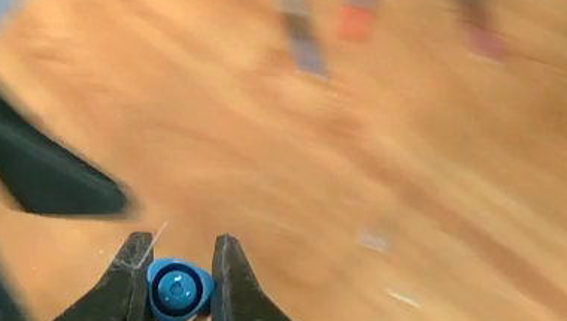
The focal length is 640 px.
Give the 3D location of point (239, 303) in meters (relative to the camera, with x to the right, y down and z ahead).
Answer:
(-0.007, 0.022, 0.100)

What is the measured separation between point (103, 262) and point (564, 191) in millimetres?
326

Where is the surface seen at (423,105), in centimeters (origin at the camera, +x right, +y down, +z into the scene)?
(9.1, -3.6, 43.8)

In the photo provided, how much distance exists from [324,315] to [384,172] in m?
0.10

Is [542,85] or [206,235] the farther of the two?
[206,235]

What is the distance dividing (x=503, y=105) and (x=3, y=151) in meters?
0.30

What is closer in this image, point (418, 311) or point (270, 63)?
point (418, 311)

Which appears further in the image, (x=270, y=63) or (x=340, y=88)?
(x=270, y=63)

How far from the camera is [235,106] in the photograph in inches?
19.74

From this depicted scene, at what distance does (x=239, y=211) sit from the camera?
1.517 ft

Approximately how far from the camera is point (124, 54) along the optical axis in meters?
0.58

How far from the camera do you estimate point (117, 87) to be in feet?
1.85

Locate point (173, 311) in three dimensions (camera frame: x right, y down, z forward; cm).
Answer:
(-1.9, 2.6, 10.9)

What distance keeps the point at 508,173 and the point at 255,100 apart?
191mm

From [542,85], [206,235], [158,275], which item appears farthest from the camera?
[206,235]

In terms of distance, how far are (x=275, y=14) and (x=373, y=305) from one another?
24.8 cm

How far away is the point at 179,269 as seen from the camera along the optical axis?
4.42 inches

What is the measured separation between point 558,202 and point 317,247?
14.5 centimetres

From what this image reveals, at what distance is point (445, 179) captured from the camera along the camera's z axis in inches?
16.20

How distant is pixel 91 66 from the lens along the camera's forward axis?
23.18 inches

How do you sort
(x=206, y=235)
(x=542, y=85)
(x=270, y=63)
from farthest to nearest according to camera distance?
(x=270, y=63), (x=206, y=235), (x=542, y=85)

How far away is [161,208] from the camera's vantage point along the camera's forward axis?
0.49 m

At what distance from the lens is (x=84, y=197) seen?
0.24 meters
